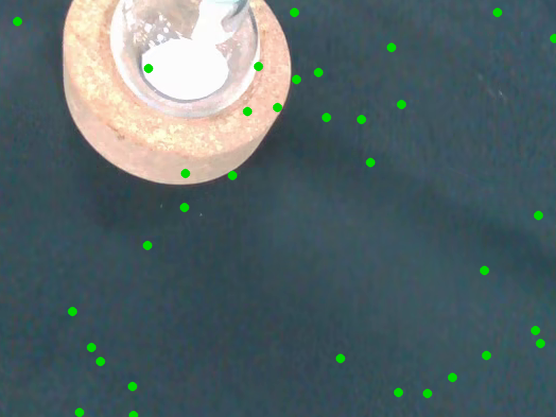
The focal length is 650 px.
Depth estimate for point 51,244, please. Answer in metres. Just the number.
0.224
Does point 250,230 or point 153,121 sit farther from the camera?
point 250,230
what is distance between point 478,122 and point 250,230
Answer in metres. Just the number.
0.124
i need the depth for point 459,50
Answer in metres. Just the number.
0.308
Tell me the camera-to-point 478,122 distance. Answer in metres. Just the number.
0.299
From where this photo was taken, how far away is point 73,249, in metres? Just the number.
0.226
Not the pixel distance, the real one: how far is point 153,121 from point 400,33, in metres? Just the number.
0.139
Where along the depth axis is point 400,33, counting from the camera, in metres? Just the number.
0.300
